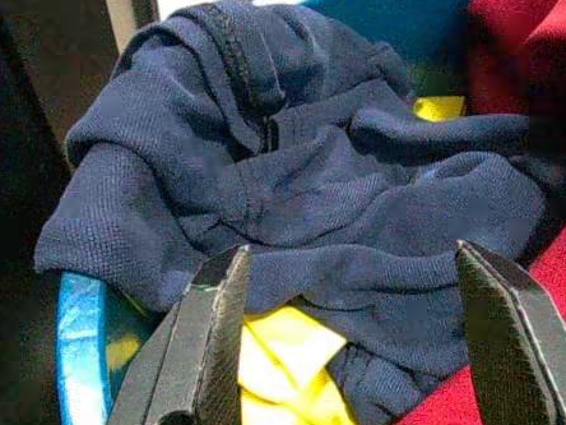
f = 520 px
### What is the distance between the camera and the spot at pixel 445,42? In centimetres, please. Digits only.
26.6

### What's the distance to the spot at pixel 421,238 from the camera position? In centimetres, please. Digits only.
21.8

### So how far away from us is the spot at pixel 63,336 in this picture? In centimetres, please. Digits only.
13.8

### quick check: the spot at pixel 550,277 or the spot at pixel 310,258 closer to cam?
spot at pixel 550,277

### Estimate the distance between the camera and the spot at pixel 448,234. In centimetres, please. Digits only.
21.4

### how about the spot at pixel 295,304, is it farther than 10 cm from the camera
yes

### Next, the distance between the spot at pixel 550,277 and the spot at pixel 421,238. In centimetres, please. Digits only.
5.6

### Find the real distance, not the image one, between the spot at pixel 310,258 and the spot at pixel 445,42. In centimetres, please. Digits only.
14.0

